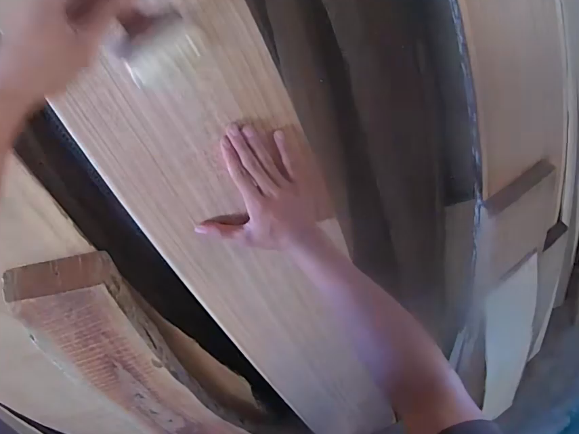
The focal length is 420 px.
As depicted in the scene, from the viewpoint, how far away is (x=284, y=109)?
1.570 ft

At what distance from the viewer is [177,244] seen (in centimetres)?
53.5

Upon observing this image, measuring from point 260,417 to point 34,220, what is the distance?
898 mm

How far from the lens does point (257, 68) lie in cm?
43.8

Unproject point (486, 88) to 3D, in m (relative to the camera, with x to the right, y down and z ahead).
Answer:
(0.294, -0.168, 0.537)

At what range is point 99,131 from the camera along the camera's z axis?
0.412m

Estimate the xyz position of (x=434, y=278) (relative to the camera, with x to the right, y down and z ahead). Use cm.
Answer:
(36.0, 15.6, 97.7)

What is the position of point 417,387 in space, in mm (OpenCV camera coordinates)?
(131, 164, 369)

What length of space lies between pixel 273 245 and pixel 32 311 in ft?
1.169

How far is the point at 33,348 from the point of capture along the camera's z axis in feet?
1.876

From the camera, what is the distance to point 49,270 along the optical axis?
1.734ft

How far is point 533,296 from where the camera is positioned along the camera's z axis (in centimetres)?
84.6

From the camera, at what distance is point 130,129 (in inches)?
16.71

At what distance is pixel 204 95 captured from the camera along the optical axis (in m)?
0.432
